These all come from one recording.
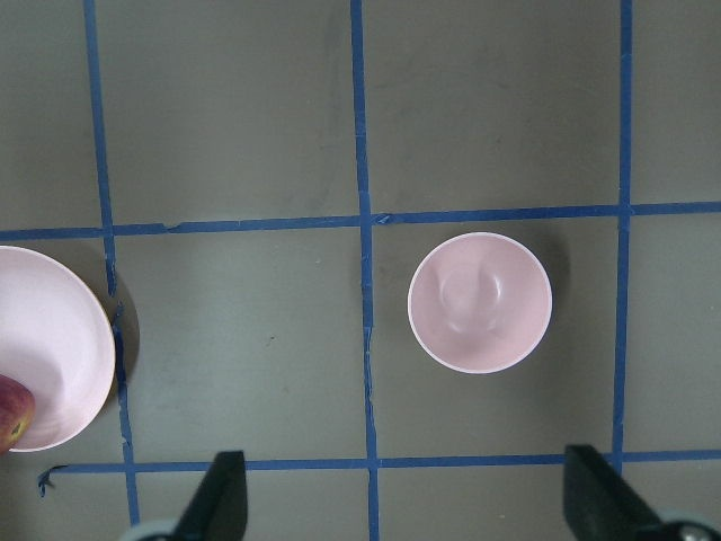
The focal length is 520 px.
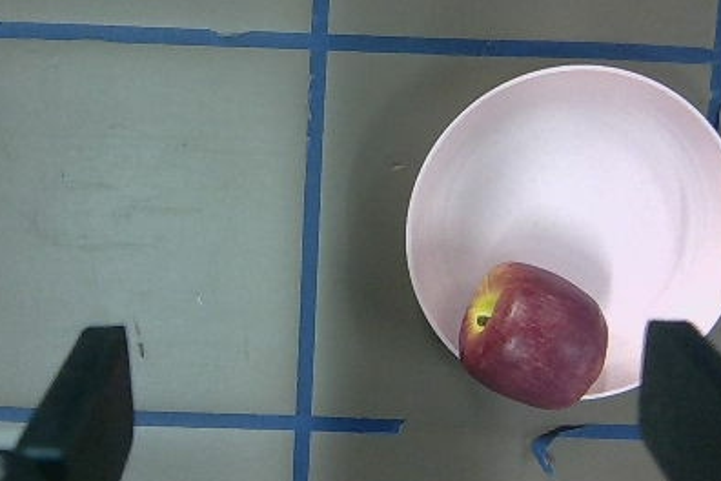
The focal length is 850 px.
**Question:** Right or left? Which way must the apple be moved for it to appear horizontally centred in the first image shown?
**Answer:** right

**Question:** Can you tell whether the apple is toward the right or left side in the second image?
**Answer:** right

